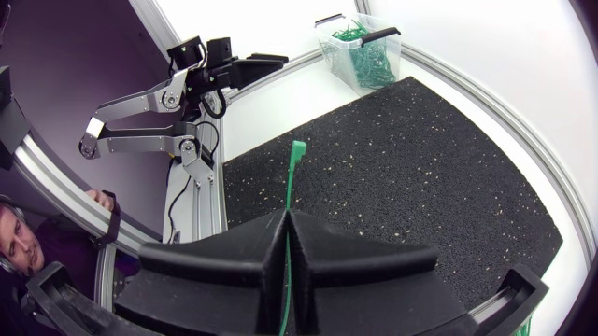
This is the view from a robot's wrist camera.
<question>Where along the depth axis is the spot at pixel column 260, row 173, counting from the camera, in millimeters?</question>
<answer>481 mm.</answer>
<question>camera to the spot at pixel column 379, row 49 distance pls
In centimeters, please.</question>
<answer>44.5 cm, roughly.</answer>
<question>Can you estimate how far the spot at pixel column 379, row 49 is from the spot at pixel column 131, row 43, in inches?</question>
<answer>approx 109.6 in</answer>
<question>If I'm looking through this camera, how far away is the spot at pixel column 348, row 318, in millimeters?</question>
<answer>I'd say 33 mm.</answer>
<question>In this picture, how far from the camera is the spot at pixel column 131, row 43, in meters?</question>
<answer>It's 1.771 m away.</answer>
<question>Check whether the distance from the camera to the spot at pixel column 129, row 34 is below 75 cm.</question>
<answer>No</answer>
